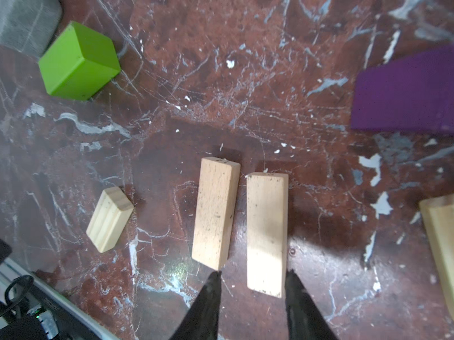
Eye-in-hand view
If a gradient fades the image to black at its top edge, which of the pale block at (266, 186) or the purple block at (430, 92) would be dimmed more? the purple block
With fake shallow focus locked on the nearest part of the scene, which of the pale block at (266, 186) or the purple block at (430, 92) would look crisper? the purple block
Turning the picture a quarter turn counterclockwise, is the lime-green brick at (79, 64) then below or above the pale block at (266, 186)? below
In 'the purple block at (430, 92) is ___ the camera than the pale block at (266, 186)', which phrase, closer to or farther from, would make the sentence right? closer to
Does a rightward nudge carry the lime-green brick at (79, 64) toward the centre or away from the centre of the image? toward the centre
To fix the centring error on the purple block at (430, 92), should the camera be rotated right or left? right
